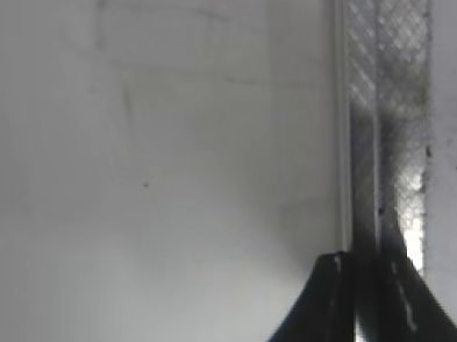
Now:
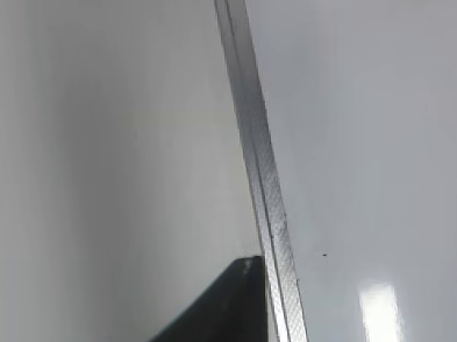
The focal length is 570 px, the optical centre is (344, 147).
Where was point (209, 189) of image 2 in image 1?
[208, 14]
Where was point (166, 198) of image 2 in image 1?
[66, 22]
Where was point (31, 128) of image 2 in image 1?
out of view
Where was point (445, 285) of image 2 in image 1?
out of view
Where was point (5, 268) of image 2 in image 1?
out of view
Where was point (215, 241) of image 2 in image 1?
[213, 172]
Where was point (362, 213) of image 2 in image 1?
out of view
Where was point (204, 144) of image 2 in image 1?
out of view
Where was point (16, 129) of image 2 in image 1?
out of view
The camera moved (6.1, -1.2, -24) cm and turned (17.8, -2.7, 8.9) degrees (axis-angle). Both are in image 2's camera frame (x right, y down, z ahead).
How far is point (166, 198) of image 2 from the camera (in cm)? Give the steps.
In image 1: (66, 22)
Lens distortion: small
Corrected for the turn = (66, 22) rotated by (-17.8, 2.7, -8.9) degrees = (99, 242)
Parallax in x = 99 − 166 = -67 px
Pixels from centre = 99 − 344 = -245 px
Depth = (focal length × move right − pixels from centre × move ahead) ÷ parallax = (570 × 6.1 − (-245) × (-24)) ÷ (-67) = (3477 − 5880) ÷ (-67) = -2403 ÷ (-67) = 35.9 cm
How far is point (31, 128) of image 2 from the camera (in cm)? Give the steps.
In image 1: out of view, so can't triangulate
Depth by eye ≈ 34.4 cm
